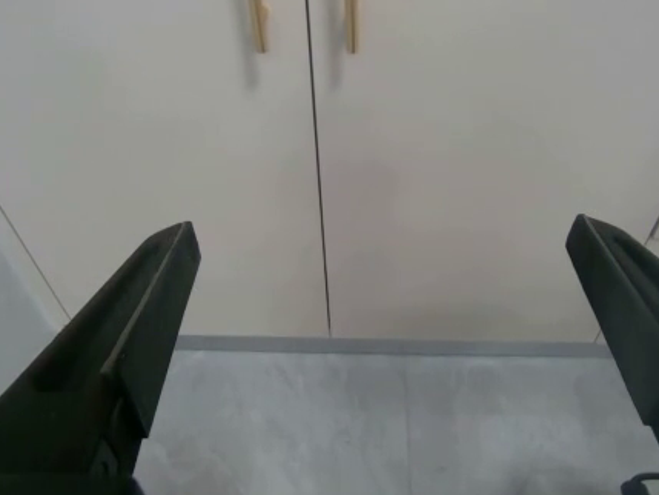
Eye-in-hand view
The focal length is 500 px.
| lens-to-point <397, 145> distance | 51 cm |
| point <370, 365> distance from lens | 80 cm |
| closer to viewer point <538, 17> vs point <441, 245> | point <538, 17> |
| point <280, 196>–point <538, 17> distance | 30 cm |
| range point <370, 365> to point <567, 120> | 47 cm |
| range to point <567, 120> | 48 cm |
